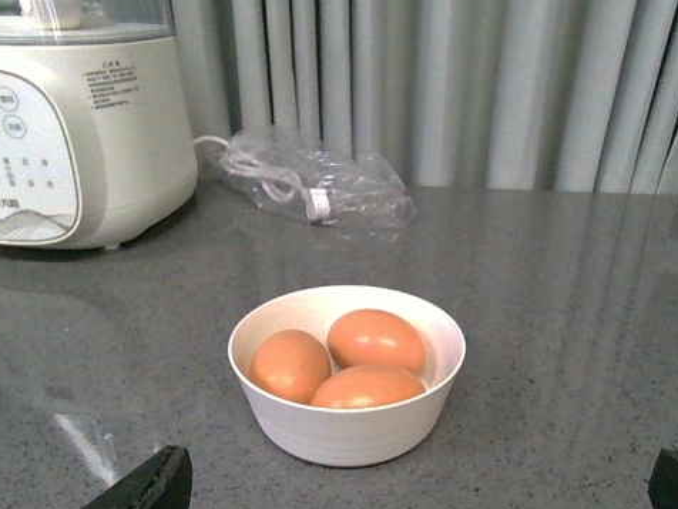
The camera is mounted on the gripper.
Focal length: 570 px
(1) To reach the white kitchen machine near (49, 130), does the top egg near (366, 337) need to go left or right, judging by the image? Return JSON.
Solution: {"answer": "left"}
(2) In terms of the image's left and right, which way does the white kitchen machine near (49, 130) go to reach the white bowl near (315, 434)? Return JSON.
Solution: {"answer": "right"}
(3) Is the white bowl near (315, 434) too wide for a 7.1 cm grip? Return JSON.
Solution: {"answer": true}
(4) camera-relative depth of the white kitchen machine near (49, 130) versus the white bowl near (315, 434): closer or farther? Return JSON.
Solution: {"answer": "farther"}
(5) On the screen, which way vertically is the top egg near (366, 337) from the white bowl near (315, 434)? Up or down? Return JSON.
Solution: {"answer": "up"}
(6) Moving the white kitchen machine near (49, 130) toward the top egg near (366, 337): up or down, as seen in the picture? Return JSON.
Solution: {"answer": "down"}
